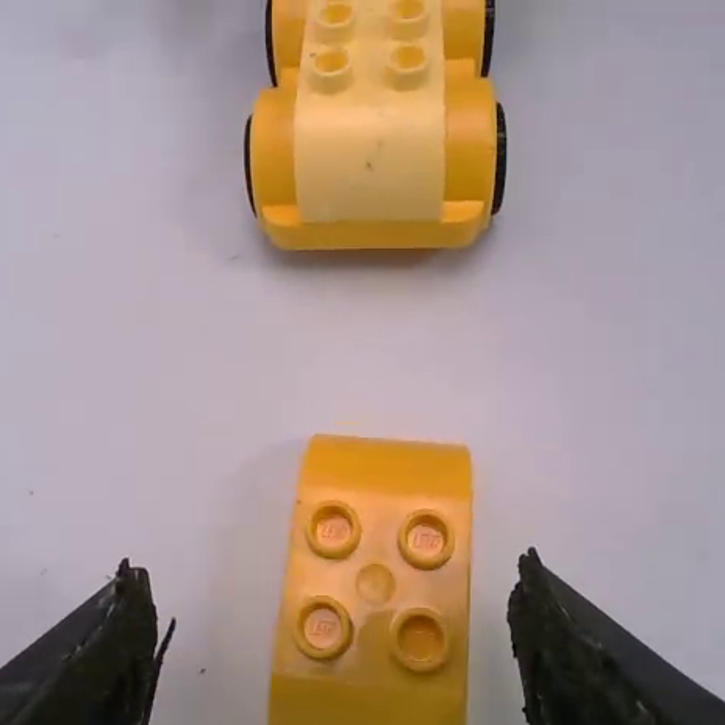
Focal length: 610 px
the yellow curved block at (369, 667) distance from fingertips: 1.3 centimetres
